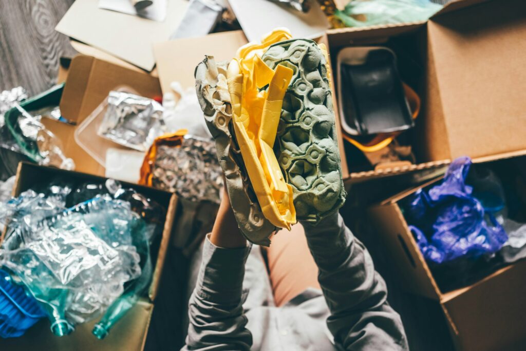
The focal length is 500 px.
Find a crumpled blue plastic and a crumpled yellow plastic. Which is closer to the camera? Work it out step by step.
Crumpled blue plastic: at (453, 219), depth: about 99.2 cm
Crumpled yellow plastic: at (262, 126), depth: about 65.7 cm
Comparison: 65.7 < 99.2
Closer to the camera: crumpled yellow plastic
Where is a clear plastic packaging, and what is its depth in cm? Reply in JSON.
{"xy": [93, 129], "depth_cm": 110.4}
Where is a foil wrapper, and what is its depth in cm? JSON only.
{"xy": [188, 169], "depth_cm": 100.1}
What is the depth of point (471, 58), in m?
0.978
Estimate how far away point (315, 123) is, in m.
0.673
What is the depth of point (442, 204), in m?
1.017
